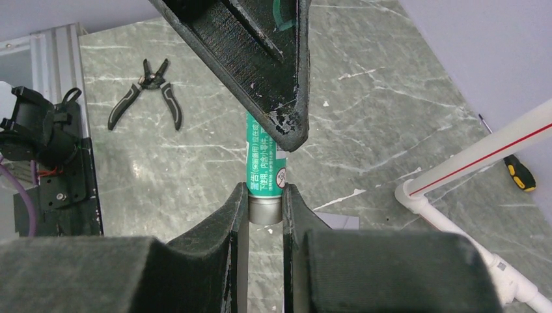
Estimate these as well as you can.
<question>For this image, determine the depth of point (433,96). Measure in meters. A rough figure will do.</question>
<answer>0.56 meters</answer>
<question>Which sits closer to the camera, point (310,214) or point (171,149), in this frame?</question>
<answer>point (310,214)</answer>
<question>Give an estimate of the distance between point (294,216) and point (171,149). Measure in meters. A rough figure will do.</question>
<answer>0.46 meters</answer>
